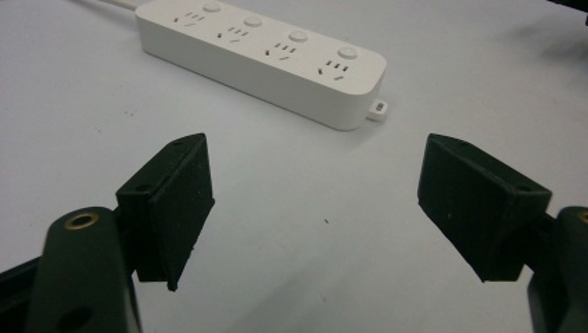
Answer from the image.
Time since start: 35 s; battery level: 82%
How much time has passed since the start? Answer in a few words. 35 s
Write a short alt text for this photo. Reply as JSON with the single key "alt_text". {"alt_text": "Two dark gripper jaws over a pale surface, with a white multi-socket electrical unit beyond them."}
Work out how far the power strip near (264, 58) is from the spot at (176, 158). 147 millimeters
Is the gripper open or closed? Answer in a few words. It is open.
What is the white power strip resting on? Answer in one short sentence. The power strip is on a plain, pale surface.
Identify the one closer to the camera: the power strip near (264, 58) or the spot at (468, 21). The power strip near (264, 58)
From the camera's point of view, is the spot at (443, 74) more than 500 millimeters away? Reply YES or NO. NO
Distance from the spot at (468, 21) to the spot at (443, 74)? 164 millimeters
